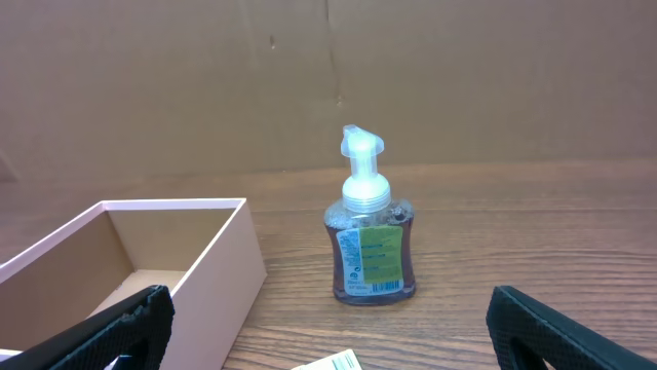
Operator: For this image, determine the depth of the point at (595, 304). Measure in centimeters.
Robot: Approx. 30 cm
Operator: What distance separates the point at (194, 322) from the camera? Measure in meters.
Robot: Approx. 0.25 m
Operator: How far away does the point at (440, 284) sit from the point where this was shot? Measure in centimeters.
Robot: Approx. 34 cm
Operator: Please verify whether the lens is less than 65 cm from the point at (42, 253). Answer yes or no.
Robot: Yes
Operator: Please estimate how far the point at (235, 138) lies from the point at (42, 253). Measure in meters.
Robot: Approx. 0.38 m
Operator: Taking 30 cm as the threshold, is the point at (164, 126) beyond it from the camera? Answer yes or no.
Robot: Yes
